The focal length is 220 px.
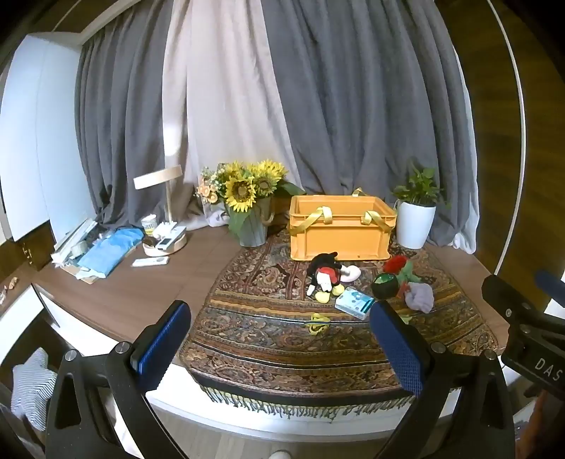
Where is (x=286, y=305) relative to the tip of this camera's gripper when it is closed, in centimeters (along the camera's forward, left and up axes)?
(32.4, -1.5, -10.7)

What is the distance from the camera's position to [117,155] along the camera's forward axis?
71.2 cm

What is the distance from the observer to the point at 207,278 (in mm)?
561

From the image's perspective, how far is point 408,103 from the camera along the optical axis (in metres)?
0.519

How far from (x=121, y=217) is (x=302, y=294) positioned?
3.265 ft

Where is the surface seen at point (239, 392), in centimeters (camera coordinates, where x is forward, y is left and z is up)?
(28.6, 6.6, -24.7)

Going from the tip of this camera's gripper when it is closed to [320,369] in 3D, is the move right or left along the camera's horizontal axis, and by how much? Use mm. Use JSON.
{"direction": "right", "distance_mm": 66}

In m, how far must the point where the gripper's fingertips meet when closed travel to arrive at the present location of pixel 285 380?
0.250

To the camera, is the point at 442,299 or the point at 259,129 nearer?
the point at 442,299

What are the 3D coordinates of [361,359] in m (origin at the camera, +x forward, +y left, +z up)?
(0.314, -0.139, -0.206)

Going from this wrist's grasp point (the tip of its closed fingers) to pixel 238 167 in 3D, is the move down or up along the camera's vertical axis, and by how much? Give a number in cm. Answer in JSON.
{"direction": "up", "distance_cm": 23.4}

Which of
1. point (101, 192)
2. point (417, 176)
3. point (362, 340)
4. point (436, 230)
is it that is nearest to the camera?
point (362, 340)

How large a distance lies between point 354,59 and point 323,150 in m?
0.372

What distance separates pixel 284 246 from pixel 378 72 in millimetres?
670

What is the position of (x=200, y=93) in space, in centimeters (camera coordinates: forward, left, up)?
(61.5, 28.9, 53.2)

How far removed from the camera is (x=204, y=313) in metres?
0.438

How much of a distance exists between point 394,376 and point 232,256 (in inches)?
21.42

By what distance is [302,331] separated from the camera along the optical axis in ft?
1.273

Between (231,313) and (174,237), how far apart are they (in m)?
0.404

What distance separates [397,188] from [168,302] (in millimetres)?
719

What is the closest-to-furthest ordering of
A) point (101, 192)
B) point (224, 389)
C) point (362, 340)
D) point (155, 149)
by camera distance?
point (224, 389) → point (362, 340) → point (155, 149) → point (101, 192)

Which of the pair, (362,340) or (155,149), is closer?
(362,340)

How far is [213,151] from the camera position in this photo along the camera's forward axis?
71.2 cm

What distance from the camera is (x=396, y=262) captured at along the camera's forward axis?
1.528 ft

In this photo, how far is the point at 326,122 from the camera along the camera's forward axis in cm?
65.7

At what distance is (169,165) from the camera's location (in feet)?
2.494

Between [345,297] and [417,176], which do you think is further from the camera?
[417,176]
